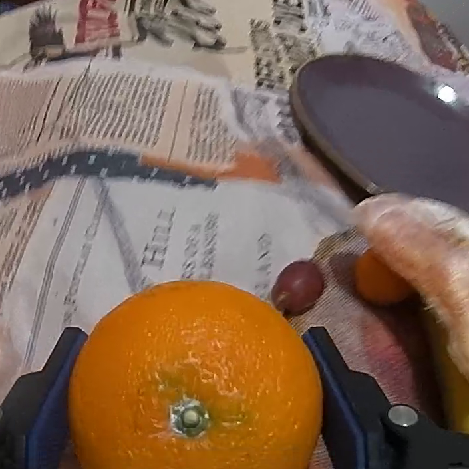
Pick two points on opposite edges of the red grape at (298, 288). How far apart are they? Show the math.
Real size ≈ 2.0 cm
Edges: (281, 271), (314, 304)
Size in pixels = √((314 - 281)² + (304 - 271)²) = 47 px
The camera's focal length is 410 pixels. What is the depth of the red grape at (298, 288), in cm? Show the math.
Depth = focal length × real size / size in pixels = 410 × 2.0 / 47 = 17.4 cm
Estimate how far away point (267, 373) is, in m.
0.081
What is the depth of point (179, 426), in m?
0.074
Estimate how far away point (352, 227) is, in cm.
21.1
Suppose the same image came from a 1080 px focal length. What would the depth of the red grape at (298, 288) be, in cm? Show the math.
Depth = focal length × real size / size in pixels = 1080 × 2.0 / 47 = 46.0 cm
